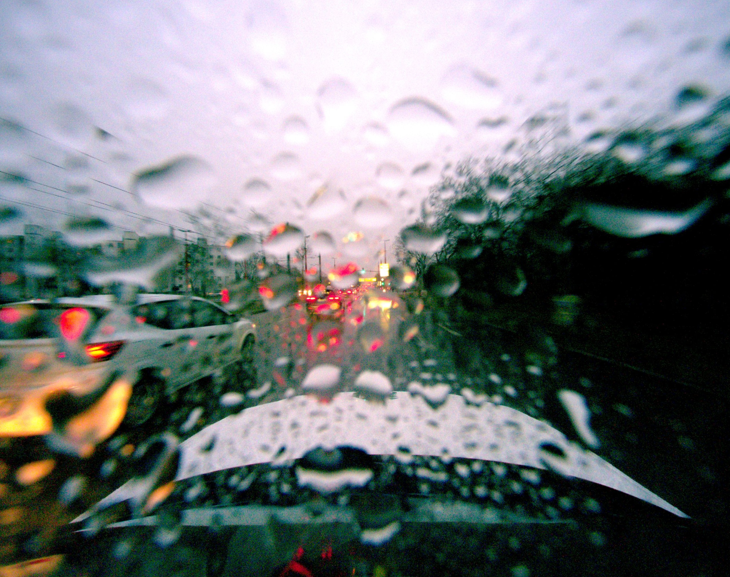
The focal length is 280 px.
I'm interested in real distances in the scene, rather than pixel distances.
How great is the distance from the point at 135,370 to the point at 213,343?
56.8 inches

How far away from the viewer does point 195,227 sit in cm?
1359

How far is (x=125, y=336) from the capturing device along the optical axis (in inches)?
112

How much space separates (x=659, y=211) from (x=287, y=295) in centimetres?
2712

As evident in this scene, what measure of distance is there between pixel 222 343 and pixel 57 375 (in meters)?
2.39

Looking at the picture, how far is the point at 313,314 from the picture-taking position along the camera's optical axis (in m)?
13.9

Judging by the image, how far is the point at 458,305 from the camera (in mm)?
20744

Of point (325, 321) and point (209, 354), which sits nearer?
point (209, 354)

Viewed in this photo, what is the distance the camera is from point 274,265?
93.6ft

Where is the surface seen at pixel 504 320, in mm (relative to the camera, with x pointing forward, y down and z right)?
(10965, 1254, 5626)

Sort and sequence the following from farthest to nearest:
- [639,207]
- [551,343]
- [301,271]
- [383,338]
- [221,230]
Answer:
[383,338], [301,271], [221,230], [639,207], [551,343]

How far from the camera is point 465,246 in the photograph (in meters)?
21.8

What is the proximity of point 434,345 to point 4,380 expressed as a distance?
23.5 feet

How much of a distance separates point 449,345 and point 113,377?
21.7ft

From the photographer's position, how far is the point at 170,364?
3.48m

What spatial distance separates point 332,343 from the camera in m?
13.7

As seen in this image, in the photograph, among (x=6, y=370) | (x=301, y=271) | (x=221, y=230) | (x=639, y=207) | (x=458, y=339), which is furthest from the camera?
(x=301, y=271)

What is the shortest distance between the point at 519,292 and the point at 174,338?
1789 centimetres

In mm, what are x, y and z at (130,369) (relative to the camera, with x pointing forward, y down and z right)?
(2928, 828, -2436)

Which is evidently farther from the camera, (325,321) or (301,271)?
(301,271)

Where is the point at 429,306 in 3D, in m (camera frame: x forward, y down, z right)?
(21.66, 1.36, 5.10)

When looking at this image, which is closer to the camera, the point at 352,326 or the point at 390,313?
the point at 352,326

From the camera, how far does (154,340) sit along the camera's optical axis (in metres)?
3.26
